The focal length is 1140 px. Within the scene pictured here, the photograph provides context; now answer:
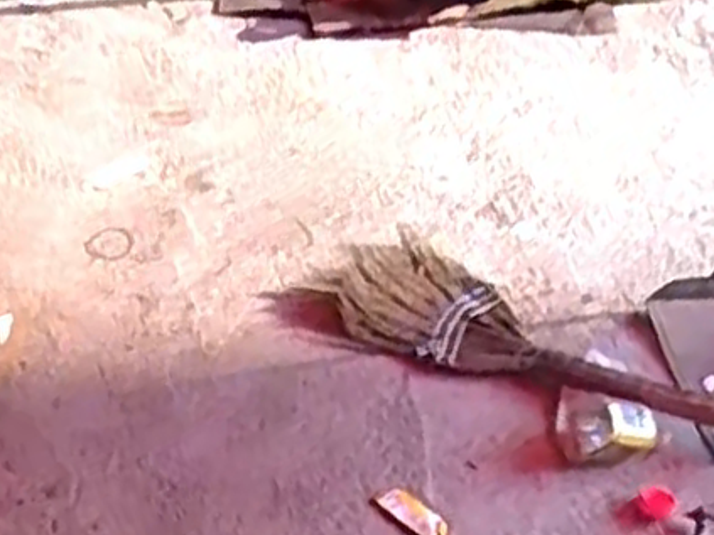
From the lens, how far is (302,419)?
5.689ft

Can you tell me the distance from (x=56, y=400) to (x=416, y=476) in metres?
0.574

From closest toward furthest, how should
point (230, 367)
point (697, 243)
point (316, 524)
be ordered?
point (316, 524) < point (230, 367) < point (697, 243)

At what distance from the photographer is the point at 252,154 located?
2.156 m

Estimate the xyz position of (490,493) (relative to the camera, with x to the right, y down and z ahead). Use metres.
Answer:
(0.196, 0.333, 1.673)

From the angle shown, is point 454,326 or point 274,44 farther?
point 274,44

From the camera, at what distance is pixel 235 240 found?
2003mm

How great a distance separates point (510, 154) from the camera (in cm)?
216.8

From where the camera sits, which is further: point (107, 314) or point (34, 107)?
point (34, 107)

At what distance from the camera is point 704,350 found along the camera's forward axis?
182.0 centimetres

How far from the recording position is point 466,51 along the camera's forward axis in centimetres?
238.3

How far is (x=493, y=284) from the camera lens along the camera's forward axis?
192.3 cm

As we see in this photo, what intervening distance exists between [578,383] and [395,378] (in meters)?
0.281

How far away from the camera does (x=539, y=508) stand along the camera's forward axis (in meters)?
1.651

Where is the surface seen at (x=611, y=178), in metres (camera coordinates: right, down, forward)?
(0.462, -0.160, 2.135)

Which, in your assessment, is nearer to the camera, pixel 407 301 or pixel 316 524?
pixel 316 524

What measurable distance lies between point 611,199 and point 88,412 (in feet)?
3.280

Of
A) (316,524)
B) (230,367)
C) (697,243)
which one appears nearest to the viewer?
(316,524)

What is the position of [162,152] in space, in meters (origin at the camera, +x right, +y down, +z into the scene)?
(-0.368, -0.216, 2.159)

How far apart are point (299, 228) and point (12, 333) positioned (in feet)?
1.722

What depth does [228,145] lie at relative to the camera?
2.170 meters

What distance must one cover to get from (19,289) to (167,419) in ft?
1.287

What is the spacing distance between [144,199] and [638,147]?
36.51 inches
